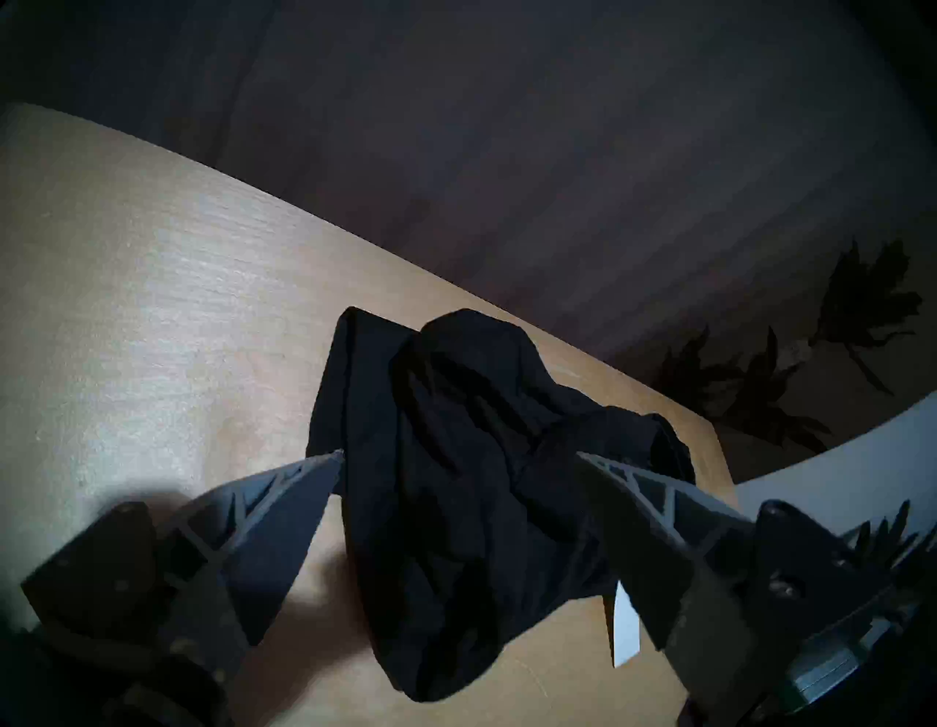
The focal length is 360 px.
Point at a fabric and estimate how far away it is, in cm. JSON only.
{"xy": [470, 536], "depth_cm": 17.6}
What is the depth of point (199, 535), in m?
0.062
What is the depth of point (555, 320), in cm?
127.2
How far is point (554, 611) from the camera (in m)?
0.226
